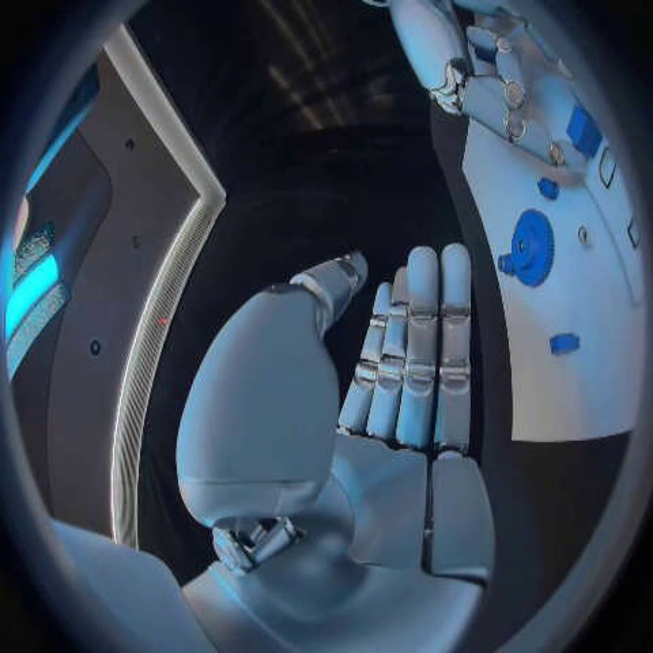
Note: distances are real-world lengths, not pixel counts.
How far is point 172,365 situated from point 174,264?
554 mm

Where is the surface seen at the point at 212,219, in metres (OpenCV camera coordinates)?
(-0.947, -0.703, 1.242)

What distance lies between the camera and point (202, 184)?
1133mm

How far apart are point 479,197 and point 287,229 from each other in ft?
2.961

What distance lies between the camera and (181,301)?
3.254 feet

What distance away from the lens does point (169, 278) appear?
0.938m

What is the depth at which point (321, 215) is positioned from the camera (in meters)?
0.893

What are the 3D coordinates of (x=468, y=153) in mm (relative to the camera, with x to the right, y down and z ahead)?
(241, -241, 210)

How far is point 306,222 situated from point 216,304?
594 millimetres

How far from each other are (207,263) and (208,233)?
32.9 cm

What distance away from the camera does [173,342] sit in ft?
2.914

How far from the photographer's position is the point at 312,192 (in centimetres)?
98.5

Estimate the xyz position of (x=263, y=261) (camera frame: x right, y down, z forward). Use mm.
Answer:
(-341, -271, 904)

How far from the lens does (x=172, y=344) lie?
0.883 metres

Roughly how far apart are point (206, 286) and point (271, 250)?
0.462m

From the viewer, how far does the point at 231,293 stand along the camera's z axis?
88.7 centimetres

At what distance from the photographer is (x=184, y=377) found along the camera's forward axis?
0.788 metres

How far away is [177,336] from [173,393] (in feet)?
0.916
